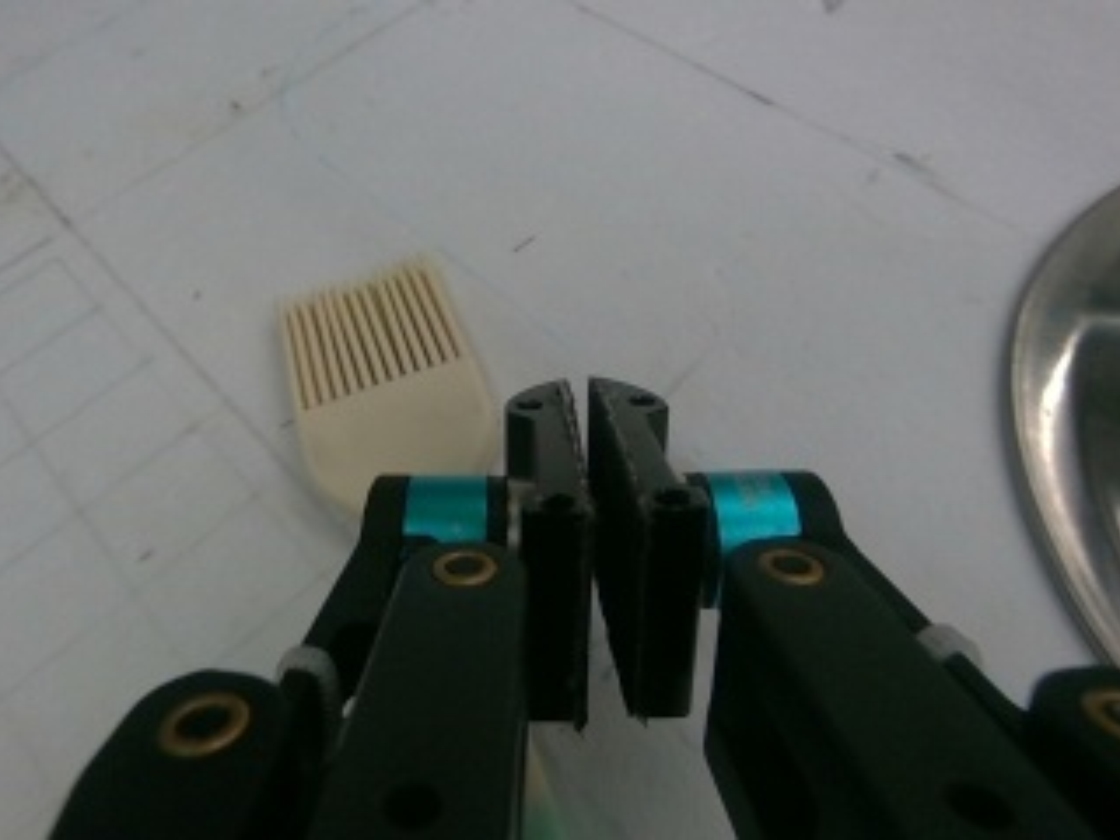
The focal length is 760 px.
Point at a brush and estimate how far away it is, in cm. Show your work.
Location: (383, 358)
Edge pixels: (294, 416), (473, 357)
Apparent size = sqrt((473 - 294)^2 + (416 - 357)^2) = 188 px
True size: about 3.3 cm
Distance from the camera = focal length * true size / apparent size = 760 * 3.3 / 188 = 13.3 cm
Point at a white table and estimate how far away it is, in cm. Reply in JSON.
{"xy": [110, 194], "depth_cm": 16.8}
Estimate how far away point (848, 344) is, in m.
0.13
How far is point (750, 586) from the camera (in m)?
0.07
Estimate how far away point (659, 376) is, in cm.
13.1
